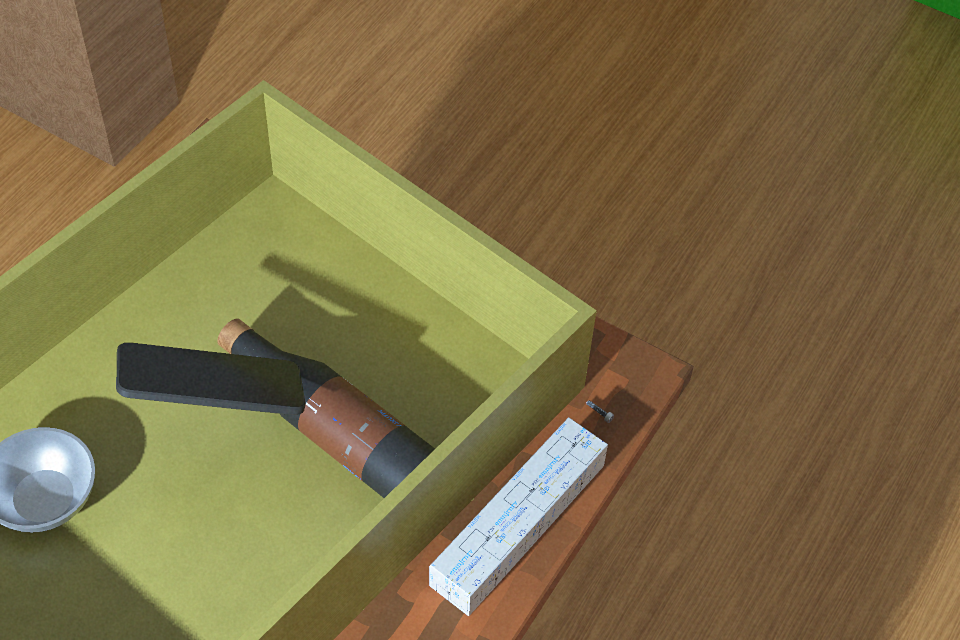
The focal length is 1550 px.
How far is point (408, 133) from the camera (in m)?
2.734
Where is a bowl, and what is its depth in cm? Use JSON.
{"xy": [43, 478], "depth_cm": 133.6}
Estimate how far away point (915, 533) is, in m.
2.304
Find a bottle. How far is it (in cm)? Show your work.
Position in the image: (340, 416)
Edge pixels: (297, 428), (339, 375)
Apparent span = sqrt((339 - 297)^2 + (428 - 375)^2) = 68 px
Physical span ≈ 5.8 cm
Depth = focal length * physical span / apparent span = 1550 * 5.8 / 68 = 132.2 cm
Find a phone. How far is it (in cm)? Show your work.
Position in the image: (209, 379)
Edge pixels: (116, 368), (302, 388)
Apparent span = sqrt((302 - 116)^2 + (388 - 368)^2) = 187 px
Physical span ≈ 15.4 cm
Depth = focal length * physical span / apparent span = 1550 * 15.4 / 187 = 127.6 cm
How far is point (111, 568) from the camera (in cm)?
129.3
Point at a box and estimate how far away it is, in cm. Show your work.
Position in the image: (517, 516)
Edge pixels: (444, 596), (591, 433)
Apparent span = sqrt((591 - 444)^2 + (596 - 433)^2) = 219 px
Physical span ≈ 19.2 cm
Depth = focal length * physical span / apparent span = 1550 * 19.2 / 219 = 135.9 cm
